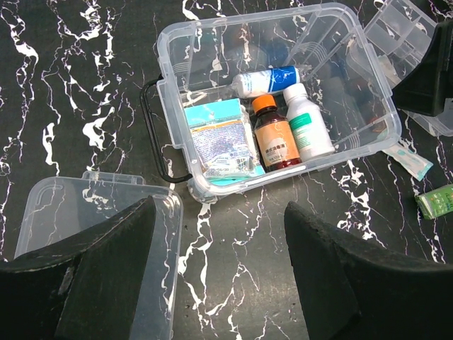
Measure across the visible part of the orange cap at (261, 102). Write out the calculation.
Physical size ≈ 2.7 cm
Edge pixels: (253, 105), (274, 99)
Apparent size = sqrt((274 - 253)^2 + (105 - 99)^2) = 22 px
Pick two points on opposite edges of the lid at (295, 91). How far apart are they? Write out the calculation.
Physical size ≈ 2.8 cm
Edge pixels: (284, 95), (305, 88)
Apparent size = sqrt((305 - 284)^2 + (95 - 88)^2) = 22 px
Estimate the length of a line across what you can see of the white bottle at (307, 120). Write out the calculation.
Physical size ≈ 4.1 cm
Edge pixels: (290, 127), (321, 116)
Apparent size = sqrt((321 - 290)^2 + (127 - 116)^2) = 33 px
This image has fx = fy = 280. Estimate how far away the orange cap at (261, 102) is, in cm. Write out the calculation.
Depth = focal length * physical size / apparent size = 280 * 2.7 / 22 = 34.4 cm
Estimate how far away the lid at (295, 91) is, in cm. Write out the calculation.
Depth = focal length * physical size / apparent size = 280 * 2.8 / 22 = 35.6 cm
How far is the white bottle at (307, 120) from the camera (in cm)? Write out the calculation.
Depth = focal length * physical size / apparent size = 280 * 4.1 / 33 = 34.8 cm
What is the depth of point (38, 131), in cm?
33.2
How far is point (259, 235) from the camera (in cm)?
35.1
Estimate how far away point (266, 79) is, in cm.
36.0
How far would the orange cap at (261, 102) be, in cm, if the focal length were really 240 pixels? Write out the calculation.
Depth = focal length * physical size / apparent size = 240 * 2.7 / 22 = 29.5 cm
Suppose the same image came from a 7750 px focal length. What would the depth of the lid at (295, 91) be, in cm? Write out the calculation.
Depth = focal length * physical size / apparent size = 7750 * 2.8 / 22 = 986.4 cm
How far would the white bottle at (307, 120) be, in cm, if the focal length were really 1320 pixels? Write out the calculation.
Depth = focal length * physical size / apparent size = 1320 * 4.1 / 33 = 164.0 cm
